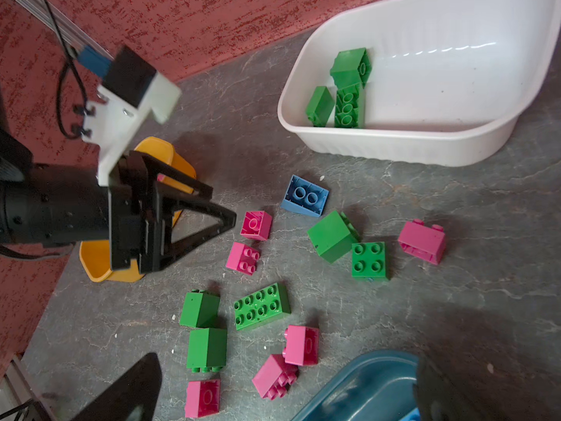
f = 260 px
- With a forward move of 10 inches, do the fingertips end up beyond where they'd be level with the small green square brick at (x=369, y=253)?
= Yes
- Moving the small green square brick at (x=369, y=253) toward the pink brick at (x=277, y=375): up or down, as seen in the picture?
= down
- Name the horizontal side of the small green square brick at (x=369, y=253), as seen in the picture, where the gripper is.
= left
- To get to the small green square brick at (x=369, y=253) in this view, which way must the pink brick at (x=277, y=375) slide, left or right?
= right
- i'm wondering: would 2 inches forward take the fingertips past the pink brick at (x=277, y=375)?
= No
